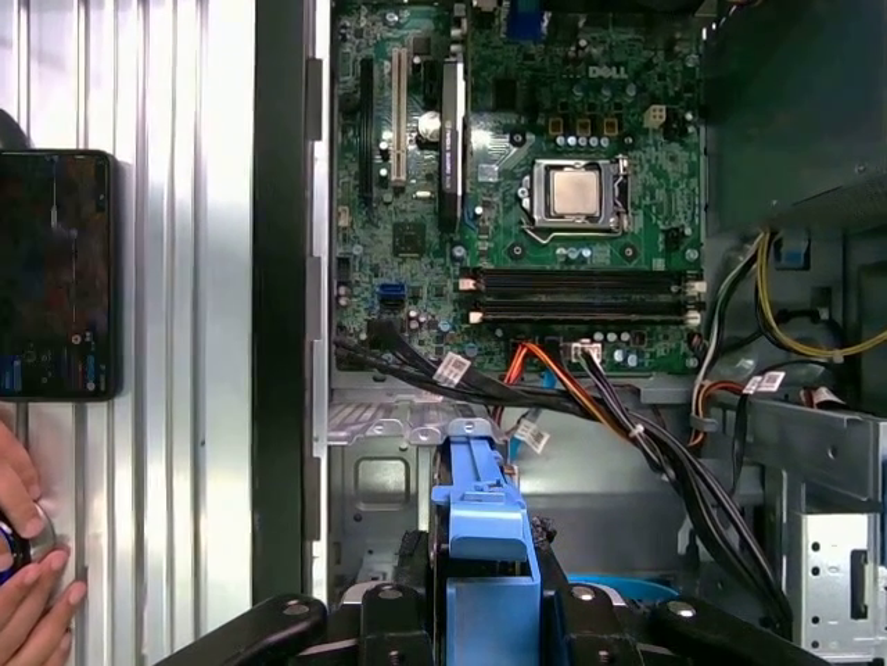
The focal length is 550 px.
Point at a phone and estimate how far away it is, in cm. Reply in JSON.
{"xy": [57, 193], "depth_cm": 35.6}
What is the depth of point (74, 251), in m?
0.357
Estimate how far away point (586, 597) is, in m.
0.108
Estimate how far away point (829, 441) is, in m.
0.249
